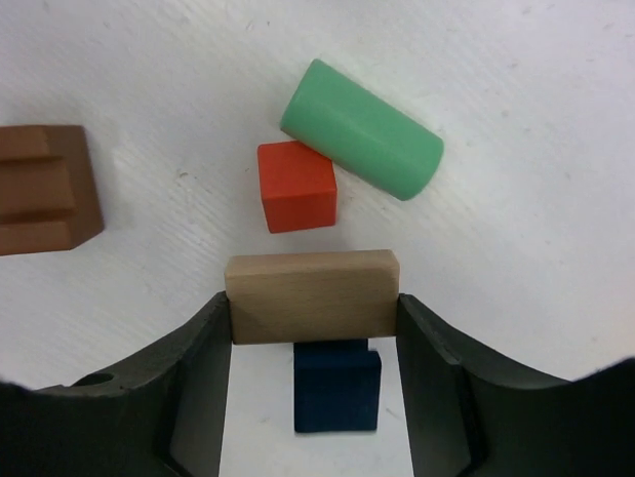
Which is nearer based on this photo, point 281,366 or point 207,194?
point 207,194

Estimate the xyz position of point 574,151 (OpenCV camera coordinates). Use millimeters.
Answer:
(114, -39, 175)

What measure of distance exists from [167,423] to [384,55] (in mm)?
148

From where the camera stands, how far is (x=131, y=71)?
0.155 m

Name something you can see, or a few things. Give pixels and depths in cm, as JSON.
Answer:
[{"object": "green cylinder", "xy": [362, 128], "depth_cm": 14.4}, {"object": "plain wood block", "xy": [312, 295], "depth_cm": 13.8}, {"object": "blue block", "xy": [336, 385], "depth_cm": 13.3}, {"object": "red cube", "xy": [296, 185], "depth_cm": 15.8}, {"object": "brown notched block", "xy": [38, 187], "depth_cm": 14.6}]

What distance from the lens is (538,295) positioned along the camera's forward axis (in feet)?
0.640

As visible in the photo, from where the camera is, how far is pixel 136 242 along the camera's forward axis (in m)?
0.176

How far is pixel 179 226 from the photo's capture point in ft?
0.574

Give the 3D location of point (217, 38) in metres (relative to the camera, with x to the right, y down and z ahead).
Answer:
(-0.038, -0.076, 0.154)

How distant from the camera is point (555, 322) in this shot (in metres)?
0.200

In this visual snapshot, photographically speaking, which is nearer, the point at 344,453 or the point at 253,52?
the point at 253,52

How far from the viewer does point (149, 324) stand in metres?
0.186

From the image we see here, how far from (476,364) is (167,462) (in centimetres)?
6.2

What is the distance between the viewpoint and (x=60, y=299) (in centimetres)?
18.0

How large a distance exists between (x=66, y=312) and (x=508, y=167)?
0.681ft

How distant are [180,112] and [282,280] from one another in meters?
0.082

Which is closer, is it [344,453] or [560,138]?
[560,138]

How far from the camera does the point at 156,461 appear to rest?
0.071 meters
